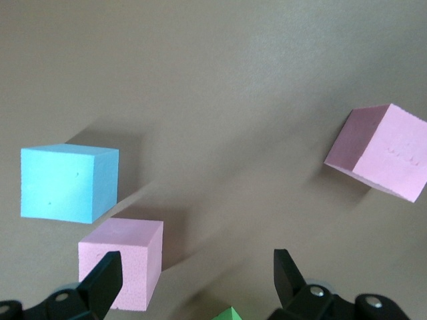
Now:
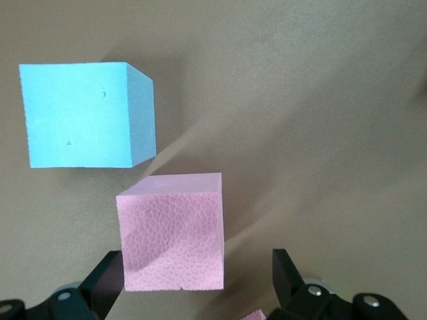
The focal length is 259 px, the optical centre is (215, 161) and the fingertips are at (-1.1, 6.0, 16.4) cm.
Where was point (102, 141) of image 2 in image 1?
[72, 204]
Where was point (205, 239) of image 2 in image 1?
[135, 277]
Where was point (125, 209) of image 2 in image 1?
[83, 252]
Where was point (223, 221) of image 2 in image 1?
[161, 257]
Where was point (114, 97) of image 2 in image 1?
[84, 177]
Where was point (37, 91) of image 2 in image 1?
[32, 167]
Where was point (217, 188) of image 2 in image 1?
[149, 241]
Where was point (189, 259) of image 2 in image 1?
[124, 288]
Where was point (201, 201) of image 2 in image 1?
[135, 252]
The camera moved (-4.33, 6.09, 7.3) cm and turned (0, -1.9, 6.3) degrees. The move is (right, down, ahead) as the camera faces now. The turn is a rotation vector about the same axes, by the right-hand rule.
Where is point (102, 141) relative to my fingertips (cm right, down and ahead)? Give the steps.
Same point in image 1: (72, 204)
Lens distortion: small
With the camera's turn undone = (72, 204) rotated by (0, 1.9, -6.3) degrees = (88, 218)
Shift in y = 218 - 141 = 77 px
Pixels from centre = 218 - 161 = 57 px
Depth = (focal length * move down - pixels from centre * move ahead) / shift = (259 * 6.09 - 57 * 7.3) / 77 = (1577.31 - 416.1) / 77 = 1161.21 / 77 = 15.1 cm
Right of the camera = (x - centre x) * depth / focal length = (102 - 215) * 15.1 / 259 = -6.6 cm
Down from the camera = (y - centre y) * depth / focal length = (141 - 161) * 15.1 / 259 = -1.2 cm
Offset = (right, down, depth) - fingertips = (-6.6, -1.2, 15.1) - (-1.1, 6.0, 16.4) = (-5.5, -7.2, -1.3) cm
Between the fingers? no
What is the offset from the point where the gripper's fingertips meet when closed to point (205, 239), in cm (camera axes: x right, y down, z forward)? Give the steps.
Same point in image 1: (135, 277)
Lens distortion: small
With the camera's turn undone = (135, 277) rotated by (0, 1.9, -6.3) degrees = (157, 284)
Shift in x = 157 - 205 = -48 px
Pixels from centre = 157 - 215 = -58 px
Depth = (focal length * move right - pixels from centre * move ahead) / shift = (259 * (-4.33) - (-58) * 7.3) / (-48) = (-1121.47 - (-423.4)) / (-48) = -698.07 / (-48) = 14.5 cm
Right of the camera = (x - centre x) * depth / focal length = (205 - 215) * 14.5 / 259 = -0.6 cm
Down from the camera = (y - centre y) * depth / focal length = (239 - 161) * 14.5 / 259 = 4.4 cm
Offset = (right, down, depth) - fingertips = (-0.6, 4.4, 14.5) - (-1.1, 6.0, 16.4) = (0.5, -1.6, -1.9) cm
Between the fingers? maybe
